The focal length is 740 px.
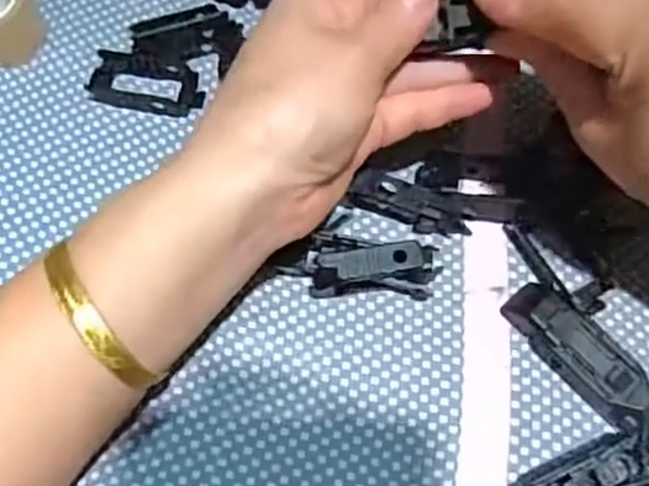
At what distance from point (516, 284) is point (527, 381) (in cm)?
4.1

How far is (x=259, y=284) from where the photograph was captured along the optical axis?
30.1 cm

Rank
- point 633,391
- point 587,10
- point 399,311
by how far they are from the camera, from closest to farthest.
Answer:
point 587,10, point 633,391, point 399,311

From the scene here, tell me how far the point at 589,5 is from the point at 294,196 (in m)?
0.104

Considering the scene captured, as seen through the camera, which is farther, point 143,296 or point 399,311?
point 399,311

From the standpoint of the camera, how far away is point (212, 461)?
27.3cm

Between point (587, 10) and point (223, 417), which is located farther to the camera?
point (223, 417)

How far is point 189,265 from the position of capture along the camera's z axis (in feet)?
0.737

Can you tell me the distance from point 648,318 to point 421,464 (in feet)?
0.362

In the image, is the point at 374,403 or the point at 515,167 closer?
the point at 374,403

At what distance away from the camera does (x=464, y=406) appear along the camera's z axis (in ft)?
0.916

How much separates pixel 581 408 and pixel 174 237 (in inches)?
6.58

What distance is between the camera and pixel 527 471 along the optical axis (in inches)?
10.52

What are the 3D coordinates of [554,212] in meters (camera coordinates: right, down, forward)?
(0.099, -0.013, 0.312)

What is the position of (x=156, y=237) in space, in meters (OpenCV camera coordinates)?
(-0.049, -0.001, 0.220)

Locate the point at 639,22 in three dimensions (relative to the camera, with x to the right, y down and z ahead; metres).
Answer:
(0.088, -0.061, 0.202)

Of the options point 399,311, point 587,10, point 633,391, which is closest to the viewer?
point 587,10

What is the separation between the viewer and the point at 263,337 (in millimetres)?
293

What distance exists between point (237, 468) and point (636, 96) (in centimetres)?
18.6

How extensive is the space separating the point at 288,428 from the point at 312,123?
0.389 feet

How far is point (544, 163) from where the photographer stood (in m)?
0.317

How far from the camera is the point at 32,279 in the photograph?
0.229m

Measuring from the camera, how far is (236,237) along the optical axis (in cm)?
22.8
